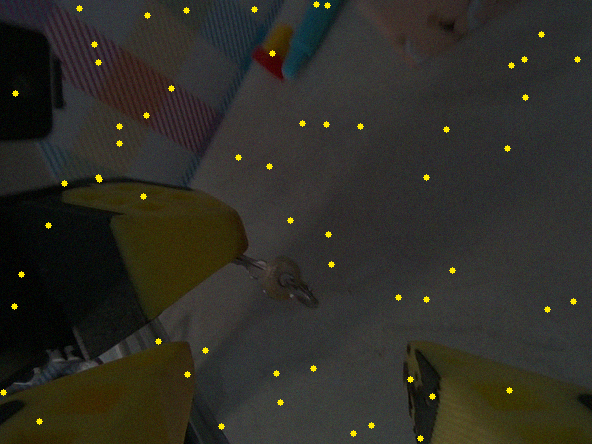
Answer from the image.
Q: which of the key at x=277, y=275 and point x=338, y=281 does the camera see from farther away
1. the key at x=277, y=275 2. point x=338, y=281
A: 2.
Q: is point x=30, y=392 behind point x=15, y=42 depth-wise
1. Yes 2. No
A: 2.
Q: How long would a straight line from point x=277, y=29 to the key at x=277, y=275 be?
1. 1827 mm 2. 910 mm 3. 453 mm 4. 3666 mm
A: 3.
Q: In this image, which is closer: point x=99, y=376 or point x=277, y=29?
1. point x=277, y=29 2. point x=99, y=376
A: 2.
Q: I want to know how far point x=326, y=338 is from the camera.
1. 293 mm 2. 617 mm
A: 1.
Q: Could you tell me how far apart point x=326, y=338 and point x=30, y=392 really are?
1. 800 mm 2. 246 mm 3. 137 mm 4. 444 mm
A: 2.
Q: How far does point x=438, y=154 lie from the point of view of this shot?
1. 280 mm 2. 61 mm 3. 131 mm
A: 1.
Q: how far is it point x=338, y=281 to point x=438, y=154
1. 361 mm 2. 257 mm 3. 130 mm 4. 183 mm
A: 3.
